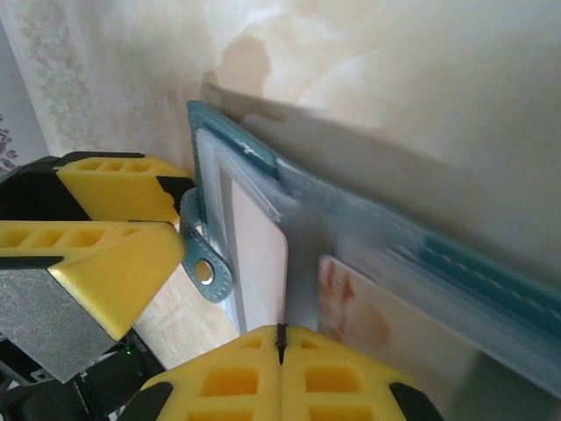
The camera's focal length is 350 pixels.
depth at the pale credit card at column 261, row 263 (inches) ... 4.4
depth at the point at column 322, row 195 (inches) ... 3.6
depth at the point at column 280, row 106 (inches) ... 4.1
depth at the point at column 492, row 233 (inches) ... 2.7
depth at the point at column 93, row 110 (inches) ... 10.3
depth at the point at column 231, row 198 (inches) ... 4.7
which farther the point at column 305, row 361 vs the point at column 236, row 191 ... point at column 236, row 191
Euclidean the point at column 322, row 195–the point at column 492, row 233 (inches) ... 1.6
